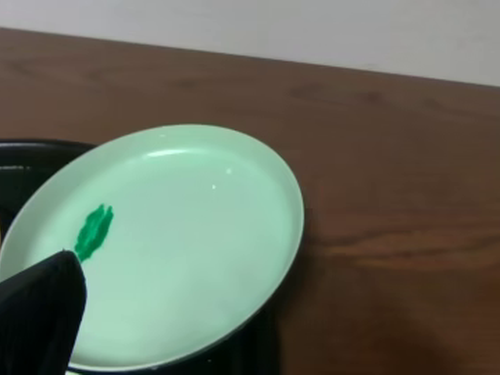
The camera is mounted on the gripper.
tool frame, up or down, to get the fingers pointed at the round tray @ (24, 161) down
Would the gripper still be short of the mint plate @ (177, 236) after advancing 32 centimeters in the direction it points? no
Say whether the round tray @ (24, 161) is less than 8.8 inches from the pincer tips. no
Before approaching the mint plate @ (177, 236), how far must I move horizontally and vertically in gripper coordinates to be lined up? left: 8.1 centimeters and down: 12.0 centimeters
